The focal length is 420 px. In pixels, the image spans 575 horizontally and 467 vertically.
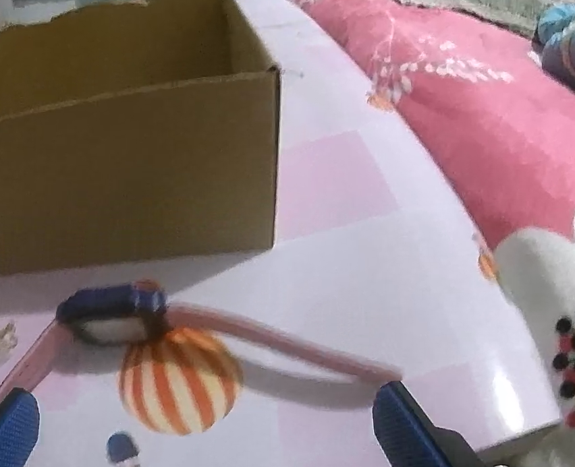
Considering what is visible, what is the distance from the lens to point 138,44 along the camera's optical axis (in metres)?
0.338

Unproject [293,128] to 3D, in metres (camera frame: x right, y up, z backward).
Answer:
(0.007, 0.087, -0.336)

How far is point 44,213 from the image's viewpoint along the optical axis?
0.194 meters

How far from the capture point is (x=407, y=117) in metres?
0.360

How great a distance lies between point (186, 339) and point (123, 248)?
0.221ft

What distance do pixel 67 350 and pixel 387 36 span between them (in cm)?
47.7

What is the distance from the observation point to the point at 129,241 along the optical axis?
22.3cm

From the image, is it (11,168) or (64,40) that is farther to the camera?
(64,40)

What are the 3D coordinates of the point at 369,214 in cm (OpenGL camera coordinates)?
(5.3, 1.3, -26.4)

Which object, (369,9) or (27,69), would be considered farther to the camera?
(369,9)

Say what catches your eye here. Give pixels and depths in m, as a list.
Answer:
- pink blanket (544, 207): 0.245 m

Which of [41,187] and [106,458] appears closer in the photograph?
[106,458]

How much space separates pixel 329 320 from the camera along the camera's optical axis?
8.53 inches

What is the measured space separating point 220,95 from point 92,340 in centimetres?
13.4

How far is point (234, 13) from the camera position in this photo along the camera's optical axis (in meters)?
0.275

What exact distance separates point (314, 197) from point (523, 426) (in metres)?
0.191

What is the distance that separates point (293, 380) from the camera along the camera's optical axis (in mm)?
191

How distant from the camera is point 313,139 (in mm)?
321
